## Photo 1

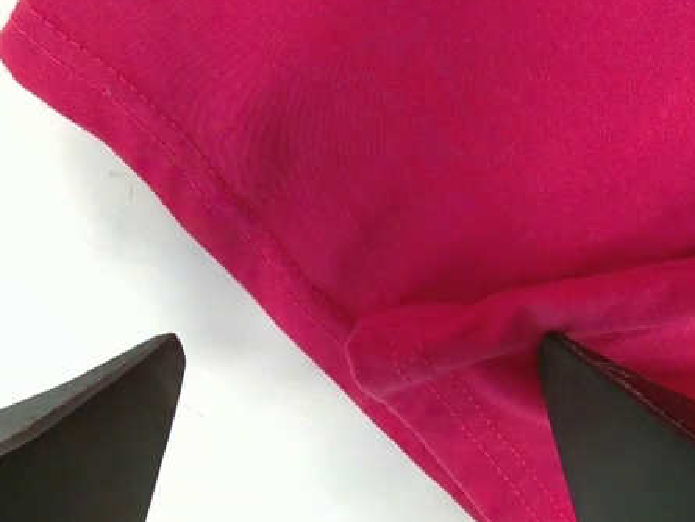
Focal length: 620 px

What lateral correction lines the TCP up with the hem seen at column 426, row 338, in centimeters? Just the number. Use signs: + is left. -1.5
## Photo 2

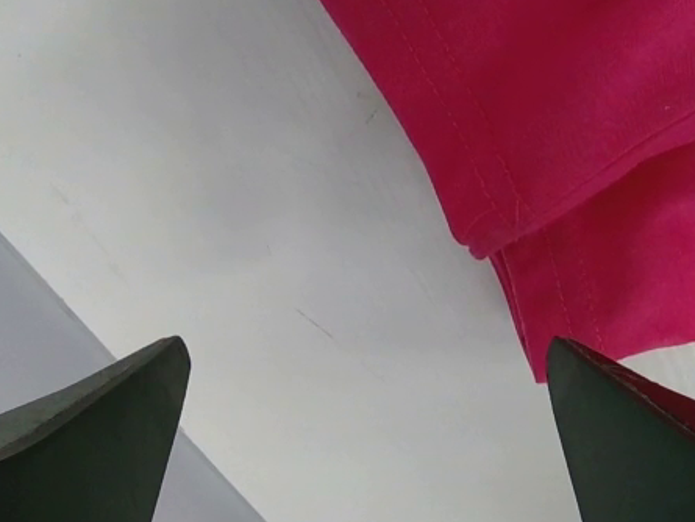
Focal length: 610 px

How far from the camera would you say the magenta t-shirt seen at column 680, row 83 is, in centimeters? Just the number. 12.3
